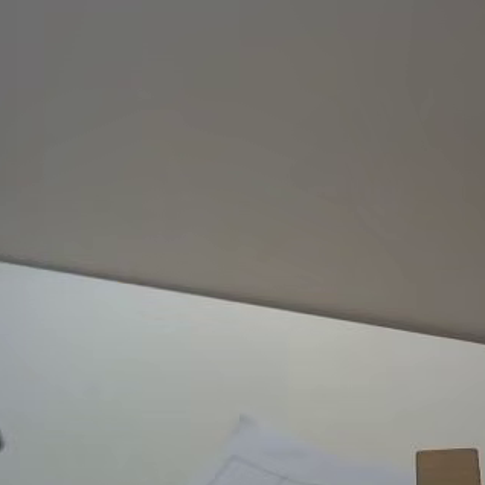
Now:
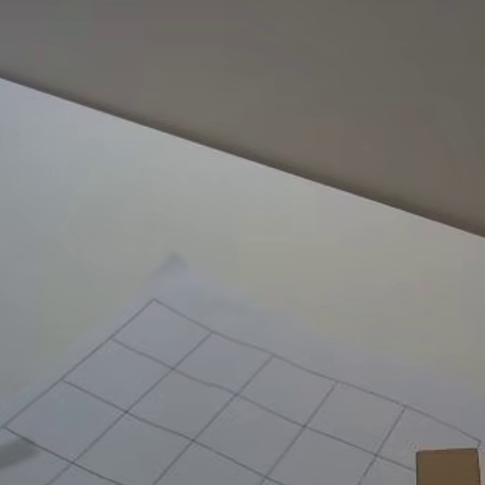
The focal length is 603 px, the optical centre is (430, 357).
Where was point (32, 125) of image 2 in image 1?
[123, 321]
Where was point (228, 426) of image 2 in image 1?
out of view
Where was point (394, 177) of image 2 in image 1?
[422, 313]
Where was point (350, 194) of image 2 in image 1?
[386, 333]
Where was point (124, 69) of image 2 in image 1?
[190, 262]
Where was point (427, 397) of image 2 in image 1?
out of view
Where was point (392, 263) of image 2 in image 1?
[430, 390]
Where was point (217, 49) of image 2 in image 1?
[261, 236]
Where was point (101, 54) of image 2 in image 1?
[171, 254]
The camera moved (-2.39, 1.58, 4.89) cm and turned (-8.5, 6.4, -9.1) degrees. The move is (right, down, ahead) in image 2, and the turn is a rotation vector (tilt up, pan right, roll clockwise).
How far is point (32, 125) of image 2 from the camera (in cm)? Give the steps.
Same point in image 1: (123, 321)
Lens distortion: too large to triangulate
Estimated depth: about 44.7 cm
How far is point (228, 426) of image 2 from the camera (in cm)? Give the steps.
Same point in image 1: out of view, so can't triangulate
Estimated depth: about 29.8 cm
